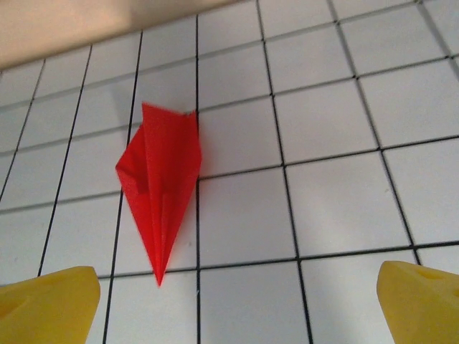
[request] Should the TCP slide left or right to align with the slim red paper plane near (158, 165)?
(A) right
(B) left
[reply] B
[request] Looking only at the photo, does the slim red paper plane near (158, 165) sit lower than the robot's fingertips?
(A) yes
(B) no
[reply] B
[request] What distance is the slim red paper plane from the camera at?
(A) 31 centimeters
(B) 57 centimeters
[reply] A
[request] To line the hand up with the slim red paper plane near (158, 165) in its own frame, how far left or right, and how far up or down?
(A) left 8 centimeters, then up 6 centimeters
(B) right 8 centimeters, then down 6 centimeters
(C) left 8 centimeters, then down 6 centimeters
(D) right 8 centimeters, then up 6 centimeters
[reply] C
